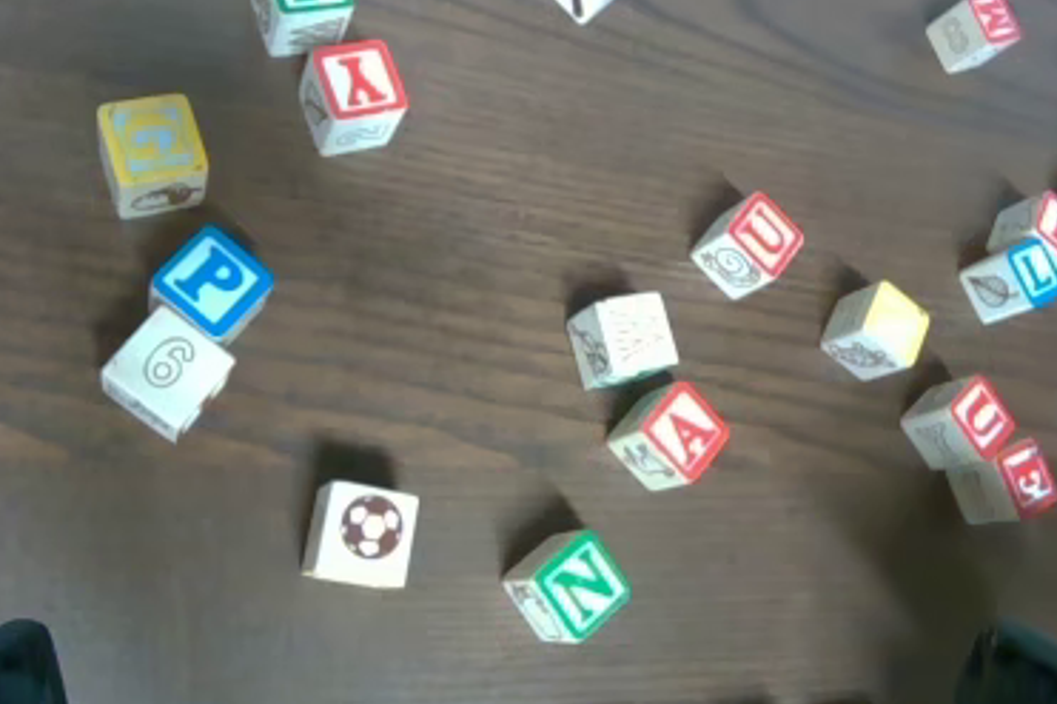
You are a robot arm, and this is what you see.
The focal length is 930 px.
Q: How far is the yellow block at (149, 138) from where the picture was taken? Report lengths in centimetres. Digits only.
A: 31.1
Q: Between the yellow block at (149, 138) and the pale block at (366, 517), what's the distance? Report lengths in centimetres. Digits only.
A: 14.7
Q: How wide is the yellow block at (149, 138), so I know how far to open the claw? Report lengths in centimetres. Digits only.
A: 3.1
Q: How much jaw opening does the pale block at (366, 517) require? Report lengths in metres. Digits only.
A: 0.033
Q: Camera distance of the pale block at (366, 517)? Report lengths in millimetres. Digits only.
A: 305
